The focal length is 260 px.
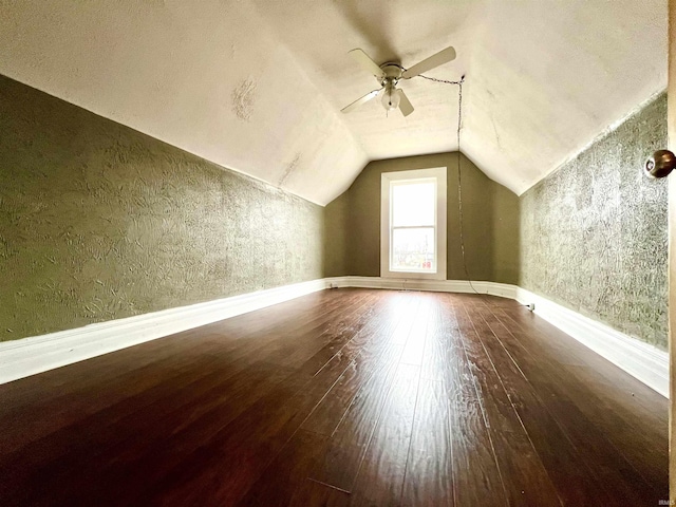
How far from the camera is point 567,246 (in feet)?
7.30

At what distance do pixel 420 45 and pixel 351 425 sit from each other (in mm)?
2570

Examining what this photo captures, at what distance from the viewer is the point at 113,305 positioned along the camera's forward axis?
5.67 feet

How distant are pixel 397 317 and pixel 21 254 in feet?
8.70

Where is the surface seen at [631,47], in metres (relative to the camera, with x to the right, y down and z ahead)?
(1.34, -0.95, 1.19)

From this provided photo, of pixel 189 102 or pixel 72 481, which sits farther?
pixel 189 102

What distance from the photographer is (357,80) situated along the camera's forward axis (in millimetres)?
2426

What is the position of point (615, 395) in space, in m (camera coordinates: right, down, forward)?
(1.27, 0.65, 1.18)

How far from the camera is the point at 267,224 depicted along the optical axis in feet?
10.7

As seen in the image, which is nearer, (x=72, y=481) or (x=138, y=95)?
(x=72, y=481)

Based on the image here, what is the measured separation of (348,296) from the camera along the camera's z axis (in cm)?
391

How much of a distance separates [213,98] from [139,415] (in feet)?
6.76

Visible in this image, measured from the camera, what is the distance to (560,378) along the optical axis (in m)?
1.33

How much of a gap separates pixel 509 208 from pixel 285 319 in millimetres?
3588

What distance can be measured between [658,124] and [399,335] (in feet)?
6.09

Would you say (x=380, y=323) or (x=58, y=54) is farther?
(x=380, y=323)

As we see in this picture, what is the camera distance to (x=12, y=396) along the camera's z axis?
115cm

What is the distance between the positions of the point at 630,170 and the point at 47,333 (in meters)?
3.40

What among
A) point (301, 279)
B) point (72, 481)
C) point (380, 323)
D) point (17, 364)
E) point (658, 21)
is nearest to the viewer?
point (72, 481)

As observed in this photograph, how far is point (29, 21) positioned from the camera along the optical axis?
1.19m

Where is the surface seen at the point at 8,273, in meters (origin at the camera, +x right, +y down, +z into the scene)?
(-1.66, 0.10, 1.31)

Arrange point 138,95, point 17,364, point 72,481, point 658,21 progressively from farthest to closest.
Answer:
point 138,95 > point 17,364 > point 658,21 > point 72,481

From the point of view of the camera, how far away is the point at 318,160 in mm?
3547
